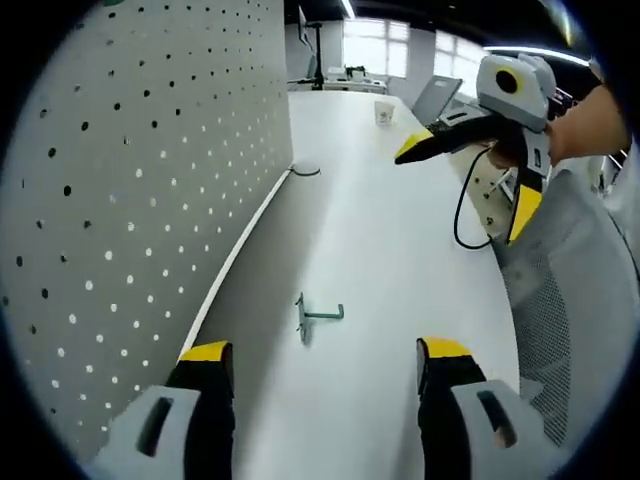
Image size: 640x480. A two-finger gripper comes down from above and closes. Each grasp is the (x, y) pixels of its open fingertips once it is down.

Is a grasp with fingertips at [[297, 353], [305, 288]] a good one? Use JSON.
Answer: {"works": true}

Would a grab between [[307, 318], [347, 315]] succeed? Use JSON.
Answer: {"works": false, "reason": "finger_hits_object"}

